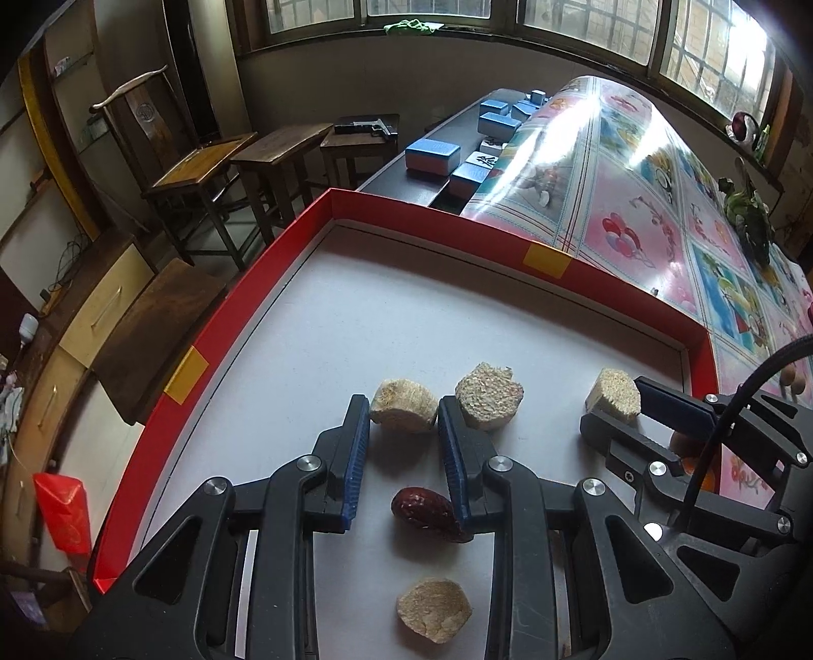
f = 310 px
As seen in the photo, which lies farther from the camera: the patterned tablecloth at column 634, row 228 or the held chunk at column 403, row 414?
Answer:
The patterned tablecloth
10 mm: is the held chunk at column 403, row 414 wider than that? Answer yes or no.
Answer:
Yes
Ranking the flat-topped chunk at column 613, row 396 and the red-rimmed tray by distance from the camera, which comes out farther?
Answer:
The red-rimmed tray
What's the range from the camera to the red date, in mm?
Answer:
Approx. 93 mm
